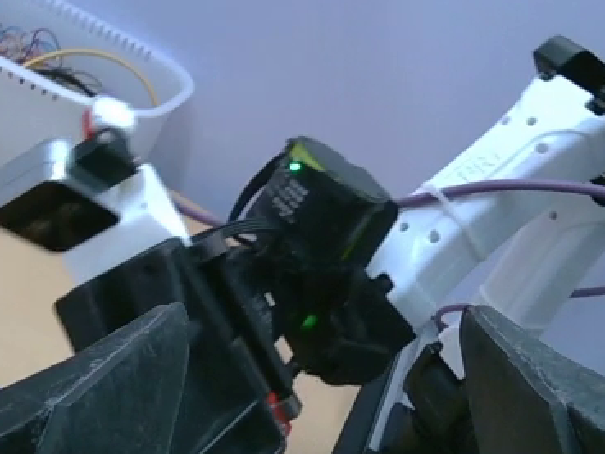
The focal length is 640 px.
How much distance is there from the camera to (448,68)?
791 millimetres

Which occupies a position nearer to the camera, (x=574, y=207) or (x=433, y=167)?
(x=574, y=207)

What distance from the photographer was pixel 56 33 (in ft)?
2.907

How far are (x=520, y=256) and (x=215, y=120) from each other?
0.528 meters

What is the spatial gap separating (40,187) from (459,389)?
1.264ft

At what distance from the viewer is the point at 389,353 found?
38.9 cm

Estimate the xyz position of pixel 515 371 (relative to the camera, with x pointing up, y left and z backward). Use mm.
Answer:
(-23, -33, -97)

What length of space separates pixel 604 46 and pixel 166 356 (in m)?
0.752

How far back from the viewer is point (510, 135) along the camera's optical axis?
0.398m

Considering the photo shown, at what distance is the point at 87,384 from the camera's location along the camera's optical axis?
96 mm

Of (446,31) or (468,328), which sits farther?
(446,31)

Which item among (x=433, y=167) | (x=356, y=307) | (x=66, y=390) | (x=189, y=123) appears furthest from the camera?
(x=189, y=123)

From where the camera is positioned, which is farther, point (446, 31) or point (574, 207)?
point (446, 31)

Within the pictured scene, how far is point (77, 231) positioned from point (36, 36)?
694mm

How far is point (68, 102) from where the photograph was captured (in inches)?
25.27

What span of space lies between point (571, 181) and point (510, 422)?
12.83 inches

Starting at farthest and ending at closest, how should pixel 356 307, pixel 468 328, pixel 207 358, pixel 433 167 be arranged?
pixel 433 167 > pixel 356 307 > pixel 207 358 > pixel 468 328

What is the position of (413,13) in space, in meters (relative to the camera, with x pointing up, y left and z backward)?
(0.261, -0.137, -0.784)

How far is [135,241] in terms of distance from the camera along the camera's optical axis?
282 mm

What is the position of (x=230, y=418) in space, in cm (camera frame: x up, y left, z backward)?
(-7.7, 2.9, -25.8)

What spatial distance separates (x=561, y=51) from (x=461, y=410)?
0.960ft

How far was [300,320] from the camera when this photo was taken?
36.9 centimetres

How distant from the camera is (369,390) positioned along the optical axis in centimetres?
69.8
